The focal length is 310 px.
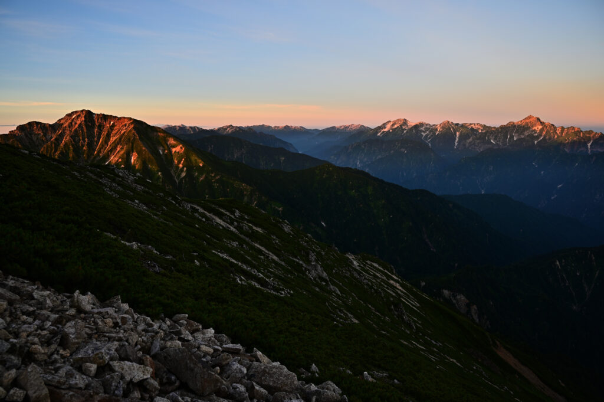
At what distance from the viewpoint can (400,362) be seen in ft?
123

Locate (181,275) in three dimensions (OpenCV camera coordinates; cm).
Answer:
(-1151, 713, 2938)

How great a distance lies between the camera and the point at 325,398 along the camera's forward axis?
16031 millimetres

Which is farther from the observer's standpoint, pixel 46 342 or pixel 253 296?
pixel 253 296

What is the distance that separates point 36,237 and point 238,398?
17435mm

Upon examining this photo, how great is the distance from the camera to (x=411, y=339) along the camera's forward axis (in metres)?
70.9

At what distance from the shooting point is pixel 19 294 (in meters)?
14.3

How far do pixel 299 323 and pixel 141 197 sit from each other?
45.5 meters

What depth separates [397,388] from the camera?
28484 mm

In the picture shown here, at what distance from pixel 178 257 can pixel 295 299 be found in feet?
61.3

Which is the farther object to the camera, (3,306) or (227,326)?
(227,326)

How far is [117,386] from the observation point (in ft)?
35.7

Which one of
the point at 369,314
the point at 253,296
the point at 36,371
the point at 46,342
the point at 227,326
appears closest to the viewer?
the point at 36,371

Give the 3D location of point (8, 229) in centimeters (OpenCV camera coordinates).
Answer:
(-1860, 179, 1941)

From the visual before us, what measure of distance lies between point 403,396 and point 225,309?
639 inches

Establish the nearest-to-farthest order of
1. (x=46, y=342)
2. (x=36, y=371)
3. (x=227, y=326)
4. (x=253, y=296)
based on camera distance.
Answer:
(x=36, y=371)
(x=46, y=342)
(x=227, y=326)
(x=253, y=296)

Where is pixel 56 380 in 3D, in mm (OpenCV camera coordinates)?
(-7878, 5764, 9844)

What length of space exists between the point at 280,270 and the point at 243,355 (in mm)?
44766

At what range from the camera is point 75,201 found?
34.1 meters

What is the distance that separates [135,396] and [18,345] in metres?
4.23

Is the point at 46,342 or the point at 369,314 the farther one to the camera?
the point at 369,314

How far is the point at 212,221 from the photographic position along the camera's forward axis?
75812mm

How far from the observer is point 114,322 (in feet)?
47.1
